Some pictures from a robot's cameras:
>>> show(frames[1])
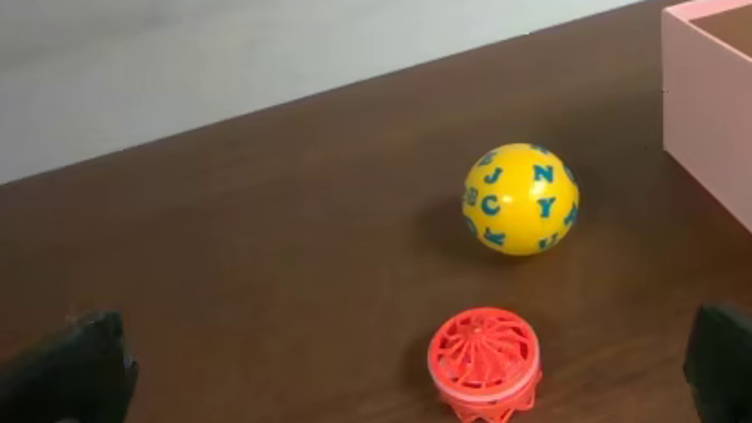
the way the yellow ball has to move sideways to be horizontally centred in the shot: left.
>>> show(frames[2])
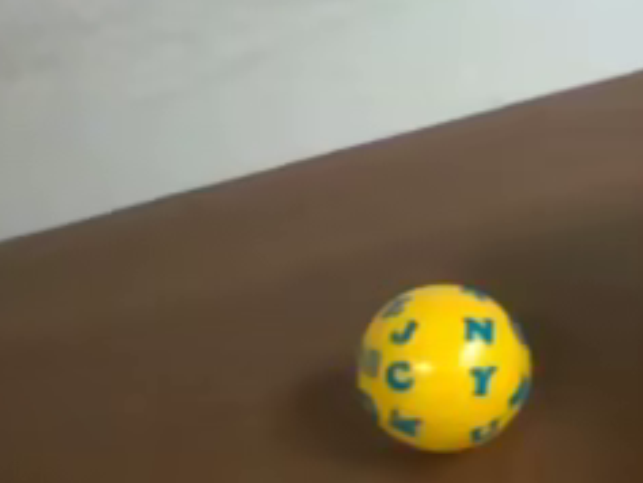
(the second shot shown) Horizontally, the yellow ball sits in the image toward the right.
